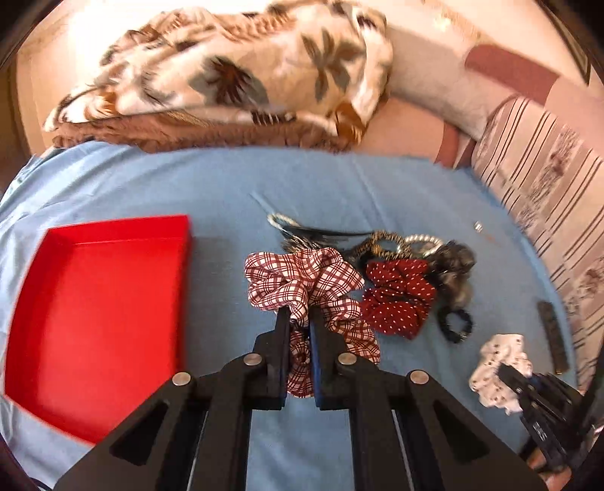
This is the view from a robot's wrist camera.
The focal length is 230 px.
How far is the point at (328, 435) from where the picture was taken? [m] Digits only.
0.147

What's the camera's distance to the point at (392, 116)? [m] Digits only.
0.449

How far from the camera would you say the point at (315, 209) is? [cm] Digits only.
31.8

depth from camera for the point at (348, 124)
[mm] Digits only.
433

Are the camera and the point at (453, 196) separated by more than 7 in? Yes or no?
yes

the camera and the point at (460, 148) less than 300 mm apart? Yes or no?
no

